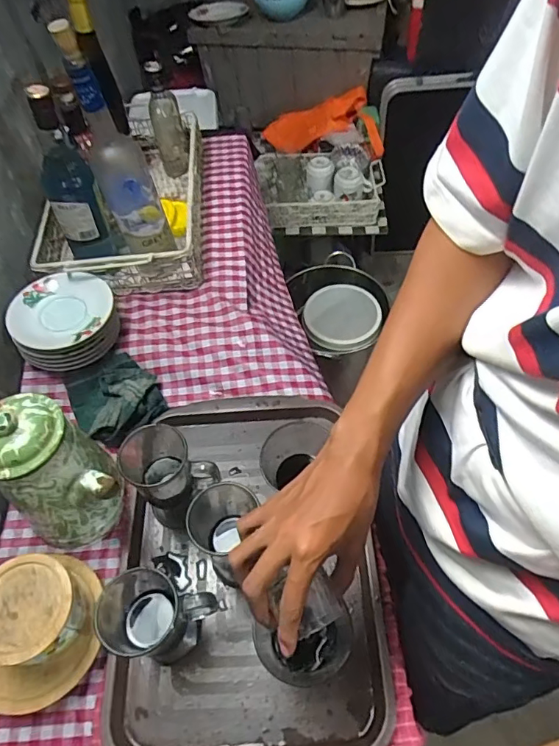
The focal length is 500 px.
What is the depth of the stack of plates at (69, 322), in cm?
74.3
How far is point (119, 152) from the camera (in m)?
0.65
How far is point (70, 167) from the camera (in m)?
0.71
